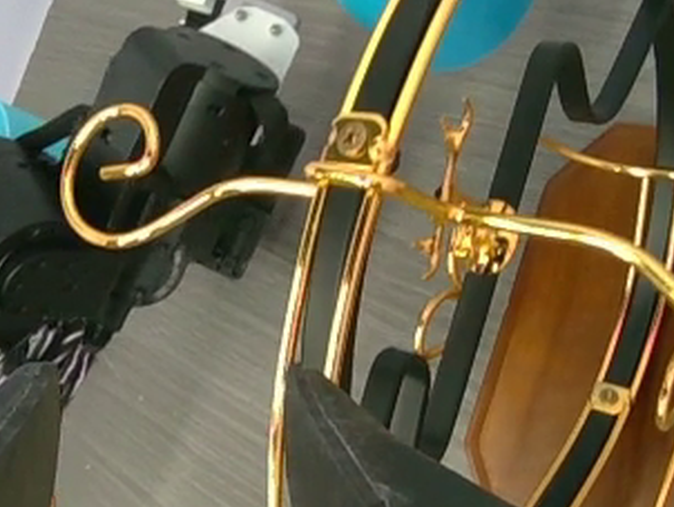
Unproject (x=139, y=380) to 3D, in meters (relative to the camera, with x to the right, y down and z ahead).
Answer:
(-0.145, 0.093, 0.628)

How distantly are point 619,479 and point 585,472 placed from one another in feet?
0.115

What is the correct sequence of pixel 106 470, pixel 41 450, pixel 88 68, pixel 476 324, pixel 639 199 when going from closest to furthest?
1. pixel 41 450
2. pixel 476 324
3. pixel 639 199
4. pixel 106 470
5. pixel 88 68

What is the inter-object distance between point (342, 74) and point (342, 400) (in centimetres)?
47.7

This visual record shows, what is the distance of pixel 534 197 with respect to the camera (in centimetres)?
49.8

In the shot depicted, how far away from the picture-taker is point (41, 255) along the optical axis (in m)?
0.339

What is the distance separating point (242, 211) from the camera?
509 mm

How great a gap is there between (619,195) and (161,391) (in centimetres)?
32.8

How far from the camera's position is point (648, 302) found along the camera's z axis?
1.397 ft

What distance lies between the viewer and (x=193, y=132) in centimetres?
37.3

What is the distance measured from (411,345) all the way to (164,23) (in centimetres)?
34.0

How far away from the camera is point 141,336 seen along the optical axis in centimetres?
63.6

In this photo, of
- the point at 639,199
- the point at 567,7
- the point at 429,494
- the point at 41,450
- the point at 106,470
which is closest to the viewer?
the point at 429,494

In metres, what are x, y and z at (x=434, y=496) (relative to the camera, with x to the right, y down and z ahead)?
(0.009, 0.024, 0.089)

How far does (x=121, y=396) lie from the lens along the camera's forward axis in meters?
0.635

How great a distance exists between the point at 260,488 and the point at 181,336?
12.4cm

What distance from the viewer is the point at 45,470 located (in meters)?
0.123

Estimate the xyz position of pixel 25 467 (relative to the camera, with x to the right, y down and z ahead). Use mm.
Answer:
(-40, 28, 108)

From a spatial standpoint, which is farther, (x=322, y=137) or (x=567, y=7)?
(x=322, y=137)

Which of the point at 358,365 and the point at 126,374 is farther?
the point at 126,374

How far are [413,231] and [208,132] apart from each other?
0.624ft

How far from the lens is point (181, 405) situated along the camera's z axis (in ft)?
1.976

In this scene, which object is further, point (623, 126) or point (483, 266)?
point (623, 126)
